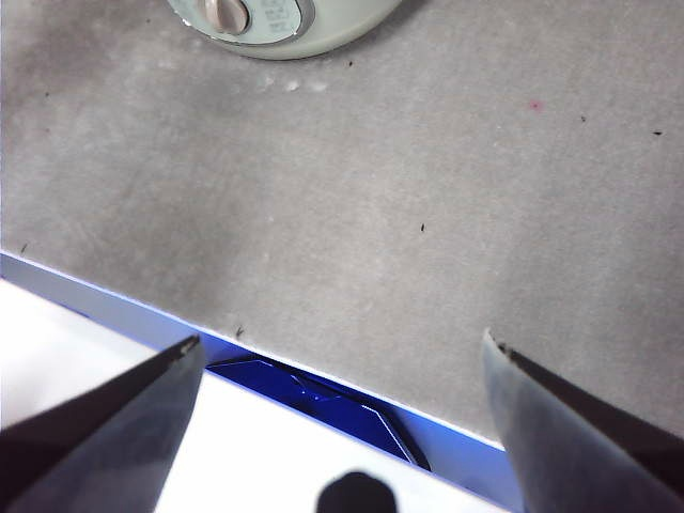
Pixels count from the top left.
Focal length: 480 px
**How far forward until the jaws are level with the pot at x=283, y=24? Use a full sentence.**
The pot at x=283, y=24 lies ahead of the gripper tips, along the gripper axis, by 11.0 inches.

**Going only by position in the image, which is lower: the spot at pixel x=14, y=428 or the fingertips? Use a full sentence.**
The spot at pixel x=14, y=428 is lower in the image.

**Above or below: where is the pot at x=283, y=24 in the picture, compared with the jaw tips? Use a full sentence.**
The pot at x=283, y=24 appears above the jaw tips in the picture.

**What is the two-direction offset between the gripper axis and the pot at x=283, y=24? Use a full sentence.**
The sideways and vertical offset from the gripper's axis to the pot at x=283, y=24 is 1.9 inches left and 4.0 inches up.

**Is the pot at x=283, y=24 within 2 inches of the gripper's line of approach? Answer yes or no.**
no

